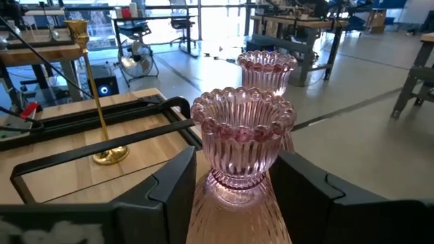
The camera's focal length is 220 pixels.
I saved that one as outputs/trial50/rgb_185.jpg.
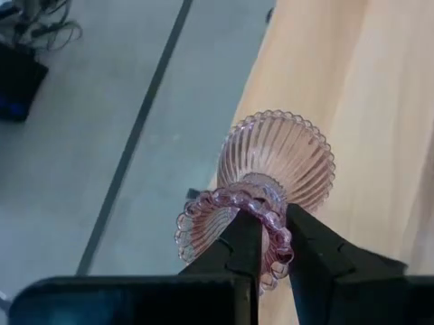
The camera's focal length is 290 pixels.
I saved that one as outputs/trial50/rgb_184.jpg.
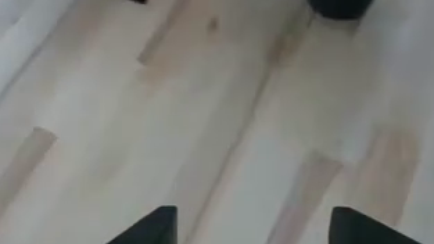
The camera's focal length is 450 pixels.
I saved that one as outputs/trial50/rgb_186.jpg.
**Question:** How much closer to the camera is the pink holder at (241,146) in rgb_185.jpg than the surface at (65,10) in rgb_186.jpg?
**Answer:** 1.2 feet

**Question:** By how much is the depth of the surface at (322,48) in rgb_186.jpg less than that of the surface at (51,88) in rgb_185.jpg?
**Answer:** 6.1 feet

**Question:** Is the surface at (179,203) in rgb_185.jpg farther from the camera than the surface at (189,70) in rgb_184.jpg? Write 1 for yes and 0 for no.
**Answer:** 0

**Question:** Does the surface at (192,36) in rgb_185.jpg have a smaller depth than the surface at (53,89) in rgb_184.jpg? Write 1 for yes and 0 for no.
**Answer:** 0

